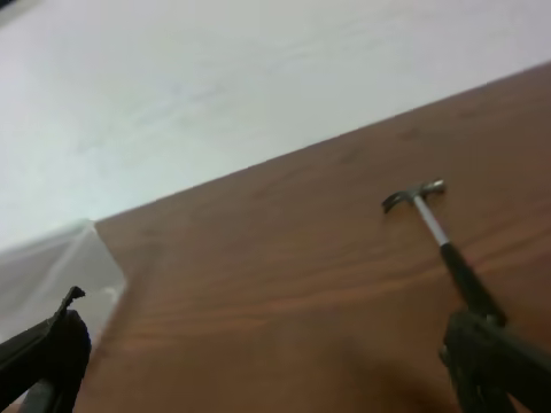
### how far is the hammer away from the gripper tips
About 0.223m straight-line.

